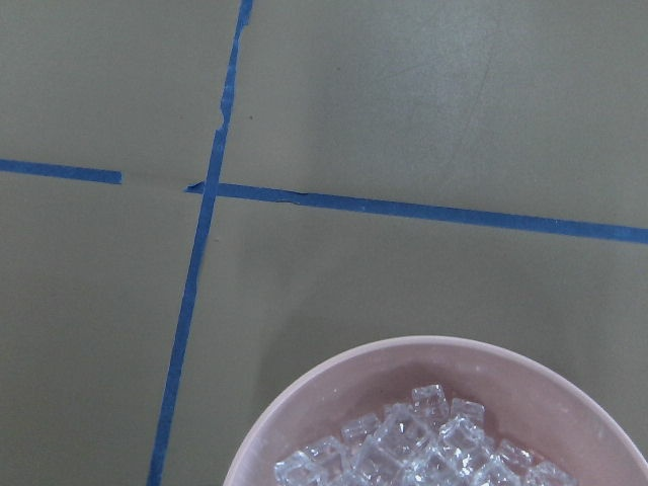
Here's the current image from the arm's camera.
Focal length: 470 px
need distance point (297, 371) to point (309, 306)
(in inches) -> 1.7 inches.
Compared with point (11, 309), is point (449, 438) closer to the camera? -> Yes.
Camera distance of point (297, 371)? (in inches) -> 12.5 inches.
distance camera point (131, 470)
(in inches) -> 12.7 inches.
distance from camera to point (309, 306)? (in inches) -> 12.8 inches.
